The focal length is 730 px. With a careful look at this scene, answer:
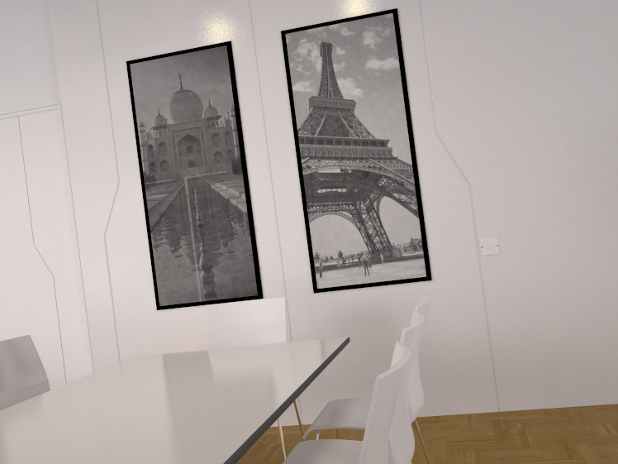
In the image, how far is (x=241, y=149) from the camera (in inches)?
197

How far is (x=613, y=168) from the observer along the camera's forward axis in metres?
4.54

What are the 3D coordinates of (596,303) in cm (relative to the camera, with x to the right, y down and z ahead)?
(177, 44, 457)

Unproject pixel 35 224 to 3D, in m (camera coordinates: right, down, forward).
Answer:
(-2.08, -0.06, 5.53)

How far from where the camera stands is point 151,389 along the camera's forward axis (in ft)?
9.42

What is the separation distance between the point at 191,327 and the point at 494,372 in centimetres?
206

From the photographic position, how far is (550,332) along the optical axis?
4629 mm

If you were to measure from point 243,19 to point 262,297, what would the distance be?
6.24ft

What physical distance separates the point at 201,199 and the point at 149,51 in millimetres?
1119

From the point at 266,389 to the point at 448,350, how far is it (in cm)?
240

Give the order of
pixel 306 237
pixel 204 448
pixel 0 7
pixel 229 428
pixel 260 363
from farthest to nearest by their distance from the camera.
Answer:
1. pixel 0 7
2. pixel 306 237
3. pixel 260 363
4. pixel 229 428
5. pixel 204 448

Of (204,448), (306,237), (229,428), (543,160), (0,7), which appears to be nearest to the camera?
(204,448)

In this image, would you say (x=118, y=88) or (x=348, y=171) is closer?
(x=348, y=171)

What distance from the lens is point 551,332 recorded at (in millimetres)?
4627

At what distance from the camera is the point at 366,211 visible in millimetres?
4835

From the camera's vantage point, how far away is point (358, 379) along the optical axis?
16.0 ft

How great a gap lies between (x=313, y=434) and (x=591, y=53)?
2937 millimetres

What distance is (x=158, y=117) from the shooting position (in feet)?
16.8

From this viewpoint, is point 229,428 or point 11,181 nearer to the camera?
point 229,428

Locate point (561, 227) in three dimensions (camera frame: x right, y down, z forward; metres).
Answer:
(1.57, -0.03, 4.61)

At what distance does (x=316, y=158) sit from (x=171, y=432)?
9.85ft

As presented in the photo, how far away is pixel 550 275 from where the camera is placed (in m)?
4.62

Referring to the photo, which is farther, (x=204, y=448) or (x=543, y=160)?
(x=543, y=160)
